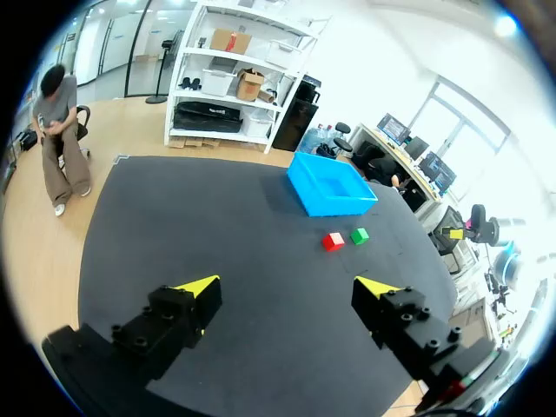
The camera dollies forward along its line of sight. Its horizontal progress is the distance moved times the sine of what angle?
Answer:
49 deg
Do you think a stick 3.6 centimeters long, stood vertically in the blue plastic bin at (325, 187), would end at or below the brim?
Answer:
yes
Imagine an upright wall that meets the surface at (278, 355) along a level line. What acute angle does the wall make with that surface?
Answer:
90 deg
